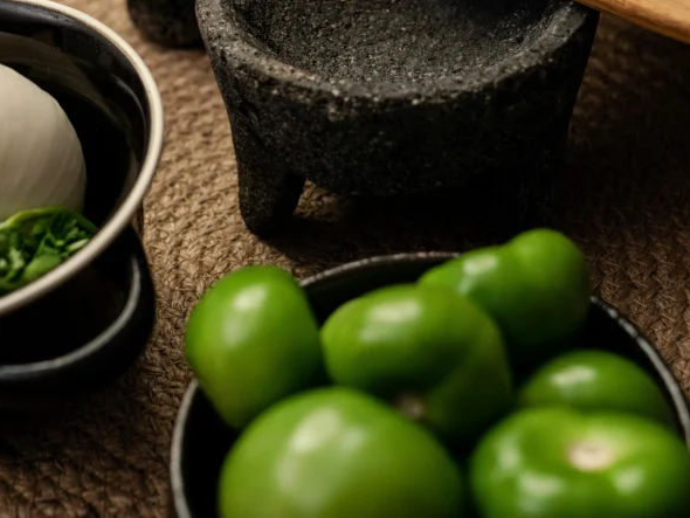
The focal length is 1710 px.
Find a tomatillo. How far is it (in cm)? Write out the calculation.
Location: (421, 357)
Opposite edges: (330, 316), (515, 398)
Apparent size = √((515 - 330)² + (398 - 316)²) = 202 px
Real size ≈ 6.0 cm
Depth = focal length × real size / apparent size = 1710 × 6.0 / 202 = 50.8 cm
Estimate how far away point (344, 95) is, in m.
0.593
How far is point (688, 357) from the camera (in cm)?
62.5
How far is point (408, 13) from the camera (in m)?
0.707
